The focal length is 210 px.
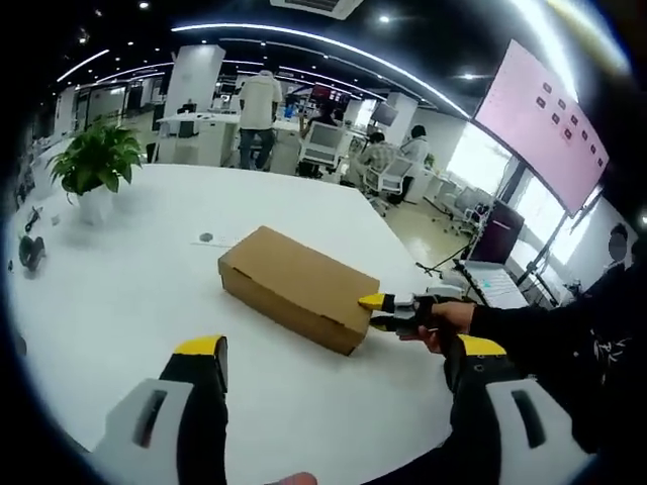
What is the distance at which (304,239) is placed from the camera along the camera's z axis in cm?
64.2

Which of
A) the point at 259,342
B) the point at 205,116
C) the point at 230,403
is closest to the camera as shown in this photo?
the point at 230,403

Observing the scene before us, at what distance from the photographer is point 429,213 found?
4.014 meters

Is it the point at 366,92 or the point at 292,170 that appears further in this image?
the point at 366,92

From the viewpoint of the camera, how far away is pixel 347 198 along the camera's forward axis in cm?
103.3

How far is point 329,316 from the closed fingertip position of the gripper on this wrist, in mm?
219

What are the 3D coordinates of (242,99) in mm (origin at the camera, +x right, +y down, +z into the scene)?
(-1165, -1819, 1996)

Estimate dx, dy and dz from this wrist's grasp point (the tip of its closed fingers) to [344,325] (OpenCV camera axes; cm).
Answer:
(1.6, 7.8, 20.4)

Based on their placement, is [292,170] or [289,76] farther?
[289,76]

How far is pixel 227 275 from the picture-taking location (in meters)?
0.368

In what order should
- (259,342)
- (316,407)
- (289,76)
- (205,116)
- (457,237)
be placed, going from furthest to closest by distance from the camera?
(289,76) > (457,237) > (205,116) > (259,342) > (316,407)

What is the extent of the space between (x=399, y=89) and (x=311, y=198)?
20.680 feet

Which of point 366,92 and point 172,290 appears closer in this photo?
point 172,290

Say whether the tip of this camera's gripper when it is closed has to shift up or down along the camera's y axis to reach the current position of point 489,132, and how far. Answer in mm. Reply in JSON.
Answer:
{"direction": "up", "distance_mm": 381}

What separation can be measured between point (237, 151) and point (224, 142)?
44.6 cm

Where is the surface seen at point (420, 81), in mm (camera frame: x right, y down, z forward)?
(1795, -3525, 3285)

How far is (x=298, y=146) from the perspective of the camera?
2798 millimetres

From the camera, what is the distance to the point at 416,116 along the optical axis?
576.0 cm

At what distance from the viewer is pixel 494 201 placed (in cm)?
51.9

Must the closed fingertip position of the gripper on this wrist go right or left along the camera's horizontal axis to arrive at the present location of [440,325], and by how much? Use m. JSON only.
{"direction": "right", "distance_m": 0.172}

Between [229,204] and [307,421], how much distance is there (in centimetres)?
67.5

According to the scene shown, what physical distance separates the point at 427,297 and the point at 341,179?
12.280 feet

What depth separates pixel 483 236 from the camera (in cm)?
56.8

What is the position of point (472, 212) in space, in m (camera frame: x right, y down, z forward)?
(2.576, -0.633, 3.405)

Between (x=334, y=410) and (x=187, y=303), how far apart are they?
340 millimetres

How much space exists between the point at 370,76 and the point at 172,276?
676.6 centimetres

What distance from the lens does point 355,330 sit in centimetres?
32.5
